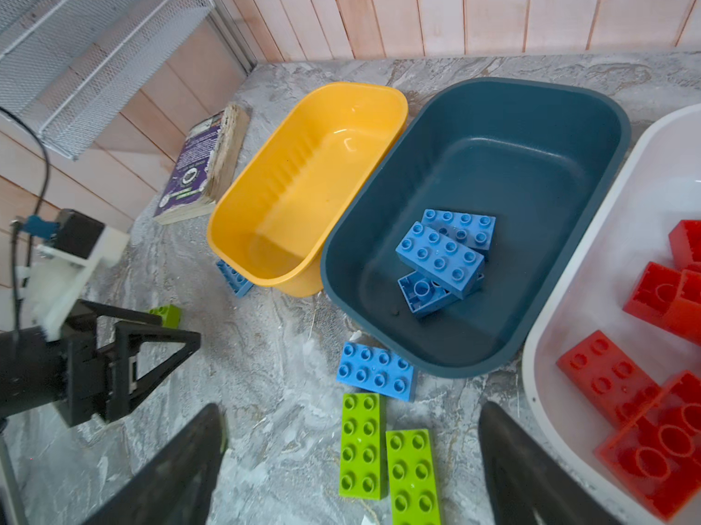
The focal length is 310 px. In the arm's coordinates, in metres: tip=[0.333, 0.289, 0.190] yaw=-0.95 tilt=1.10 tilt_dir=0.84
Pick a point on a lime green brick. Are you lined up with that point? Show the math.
Lime green brick: pixel (408, 445)
Spot straight below the gripper: (433, 442)
Gap right in the picture ≈ -0.017 m
Gap up in the picture ≈ -0.001 m
Picture right, in the arm's axes = (cos(yaw), sin(yaw)) = (cos(-0.95), sin(-0.95)) = (0.582, -0.813)
Picture up, in the arm's axes = (-sin(yaw), cos(yaw)) = (0.813, 0.582)
Move = gap right × picture right + gap up × picture up = -0.017 × (0.582, -0.813) + (-0.001) × (0.813, 0.582) = (-0.011, 0.013) m
Goal = tip + move = (0.333, 0.289) + (-0.011, 0.013) = (0.322, 0.302) m
Length of the move = √((-0.011)² + 0.013²) = 0.017 m
Lined up (within 0.02 m)? 0.017 < 0.02, so yes
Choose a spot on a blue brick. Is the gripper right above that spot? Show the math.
Blue brick: pixel (371, 370)
Spot straight below the gripper: (433, 442)
Gap right in the picture ≈ -0.042 m
Gap up in the picture ≈ 0.048 m
Picture right, in the arm's axes = (cos(yaw), sin(yaw)) = (cos(-0.95), sin(-0.95)) = (0.582, -0.813)
Picture up, in the arm's axes = (-sin(yaw), cos(yaw)) = (0.813, 0.582)
Move = gap right × picture right + gap up × picture up = -0.042 × (0.582, -0.813) + 0.048 × (0.813, 0.582) = (0.015, 0.062) m
Goal = tip + move = (0.333, 0.289) + (0.015, 0.062) = (0.348, 0.351) m
Length of the move = √(0.015² + 0.062²) = 0.064 m
Lined up (within 0.02 m)? 0.064 ≥ 0.02, so no
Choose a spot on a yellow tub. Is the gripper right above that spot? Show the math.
Yellow tub: pixel (279, 210)
Spot straight below the gripper: (433, 442)
Gap right in the picture ≈ -0.163 m
Gap up in the picture ≈ 0.250 m
Picture right, in the arm's axes = (cos(yaw), sin(yaw)) = (cos(-0.95), sin(-0.95)) = (0.582, -0.813)
Picture up, in the arm's axes = (-sin(yaw), cos(yaw)) = (0.813, 0.582)
Move = gap right × picture right + gap up × picture up = -0.163 × (0.582, -0.813) + 0.250 × (0.813, 0.582) = (0.108, 0.278) m
Goal = tip + move = (0.333, 0.289) + (0.108, 0.278) = (0.441, 0.567) m
Length of the move = √(0.108² + 0.278²) = 0.298 m
Lined up (within 0.02 m)? 0.298 ≥ 0.02, so no
